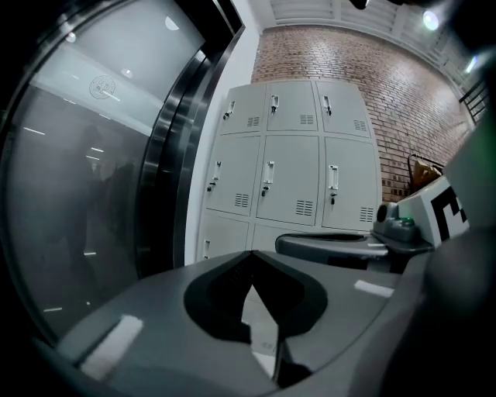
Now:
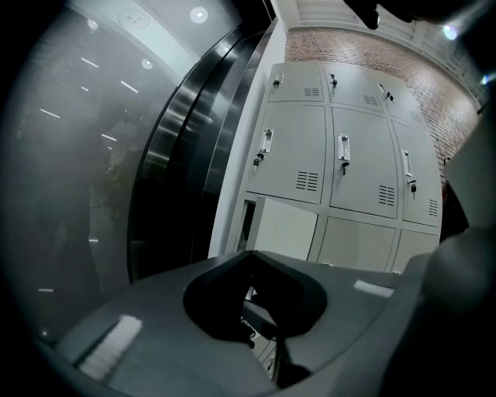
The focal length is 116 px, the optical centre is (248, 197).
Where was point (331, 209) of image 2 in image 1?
[257, 219]
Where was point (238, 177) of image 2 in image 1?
[200, 199]
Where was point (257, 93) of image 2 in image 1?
[212, 127]
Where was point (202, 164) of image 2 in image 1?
[172, 198]
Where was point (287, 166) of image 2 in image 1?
[229, 190]
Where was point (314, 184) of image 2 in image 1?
[246, 202]
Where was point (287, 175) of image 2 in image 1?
[229, 196]
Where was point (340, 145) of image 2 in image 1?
[266, 170]
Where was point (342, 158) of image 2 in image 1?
[267, 182]
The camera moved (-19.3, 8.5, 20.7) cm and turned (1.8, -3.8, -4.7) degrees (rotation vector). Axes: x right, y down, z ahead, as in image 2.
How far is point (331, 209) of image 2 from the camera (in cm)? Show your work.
Match in image 1: (257, 219)
Lens distortion: too large to triangulate
Estimated depth ≈ 32.0 cm
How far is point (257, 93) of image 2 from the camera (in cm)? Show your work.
Match in image 1: (212, 127)
Lens distortion: too large to triangulate
Estimated depth ≈ 47.2 cm
